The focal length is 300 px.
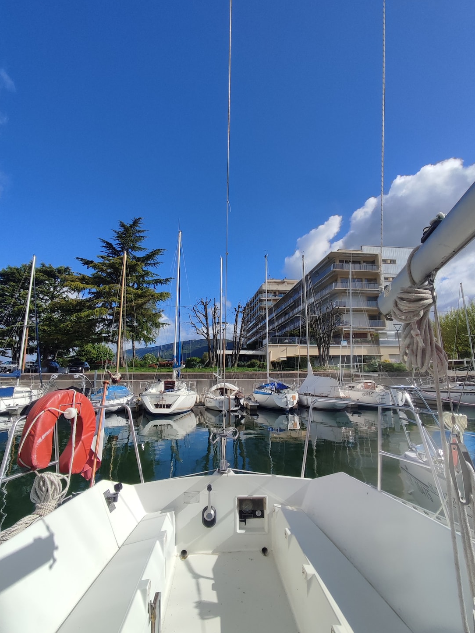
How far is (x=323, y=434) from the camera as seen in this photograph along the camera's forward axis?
537 inches

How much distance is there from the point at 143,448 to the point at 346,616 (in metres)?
10.7

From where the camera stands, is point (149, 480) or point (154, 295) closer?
point (149, 480)

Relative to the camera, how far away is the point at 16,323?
27148 millimetres

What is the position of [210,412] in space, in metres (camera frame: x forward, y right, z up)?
(18.76, -1.70, -6.03)

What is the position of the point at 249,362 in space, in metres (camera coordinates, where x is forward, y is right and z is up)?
(34.07, 1.33, -5.29)

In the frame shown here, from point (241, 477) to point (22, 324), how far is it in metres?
30.8

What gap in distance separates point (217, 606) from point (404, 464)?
19.9 ft

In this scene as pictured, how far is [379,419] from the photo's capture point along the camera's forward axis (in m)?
3.19

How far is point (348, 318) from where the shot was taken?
1373 inches

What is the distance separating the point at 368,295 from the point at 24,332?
34.3m

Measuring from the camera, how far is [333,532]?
2933 mm

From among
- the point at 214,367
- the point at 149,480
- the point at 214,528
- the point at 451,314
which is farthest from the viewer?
the point at 451,314

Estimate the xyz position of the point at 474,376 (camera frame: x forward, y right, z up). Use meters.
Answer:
(17.88, 14.19, -3.57)

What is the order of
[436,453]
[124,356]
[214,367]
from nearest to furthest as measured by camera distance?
[436,453] < [124,356] < [214,367]

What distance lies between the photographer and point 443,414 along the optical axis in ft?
5.08

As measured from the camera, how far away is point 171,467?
29.9 ft

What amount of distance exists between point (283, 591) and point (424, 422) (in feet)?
35.0

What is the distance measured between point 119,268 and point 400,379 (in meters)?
26.4

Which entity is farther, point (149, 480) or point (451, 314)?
point (451, 314)

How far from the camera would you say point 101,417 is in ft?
11.3

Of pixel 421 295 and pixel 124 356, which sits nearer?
pixel 421 295

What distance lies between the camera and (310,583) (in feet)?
7.38
